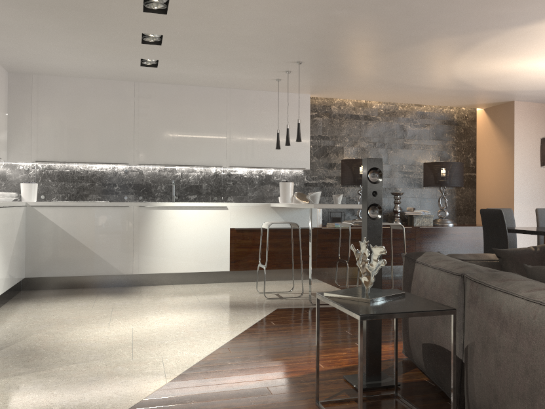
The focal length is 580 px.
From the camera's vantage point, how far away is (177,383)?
332cm

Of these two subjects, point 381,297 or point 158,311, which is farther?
point 158,311

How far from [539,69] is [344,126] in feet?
9.89

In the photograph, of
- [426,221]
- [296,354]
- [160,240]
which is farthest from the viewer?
[426,221]

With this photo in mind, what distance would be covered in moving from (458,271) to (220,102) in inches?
210

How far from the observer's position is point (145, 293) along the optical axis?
651 centimetres

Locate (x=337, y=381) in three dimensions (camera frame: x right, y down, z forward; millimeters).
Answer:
(370, 1007, 3266)

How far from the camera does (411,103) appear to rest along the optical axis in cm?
837

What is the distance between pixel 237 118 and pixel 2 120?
2.69 m

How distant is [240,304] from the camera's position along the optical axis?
19.0ft

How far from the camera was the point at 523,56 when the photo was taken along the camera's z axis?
18.1 feet

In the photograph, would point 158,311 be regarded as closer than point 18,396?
No

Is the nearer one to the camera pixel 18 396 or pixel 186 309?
pixel 18 396

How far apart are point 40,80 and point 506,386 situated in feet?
21.5

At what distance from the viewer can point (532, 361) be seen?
195cm

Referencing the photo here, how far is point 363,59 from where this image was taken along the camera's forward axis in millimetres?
5904

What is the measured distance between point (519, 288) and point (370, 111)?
6474 millimetres

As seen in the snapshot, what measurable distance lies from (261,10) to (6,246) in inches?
132

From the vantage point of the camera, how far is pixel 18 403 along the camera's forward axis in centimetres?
305

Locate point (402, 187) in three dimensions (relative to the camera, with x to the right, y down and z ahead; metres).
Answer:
(1.97, -0.26, 8.59)

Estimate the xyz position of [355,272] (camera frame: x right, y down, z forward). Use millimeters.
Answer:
(1118, 916, 7721)

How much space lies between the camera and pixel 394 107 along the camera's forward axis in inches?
337

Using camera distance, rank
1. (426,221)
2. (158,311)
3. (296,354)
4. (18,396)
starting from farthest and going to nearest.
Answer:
(426,221) → (158,311) → (296,354) → (18,396)
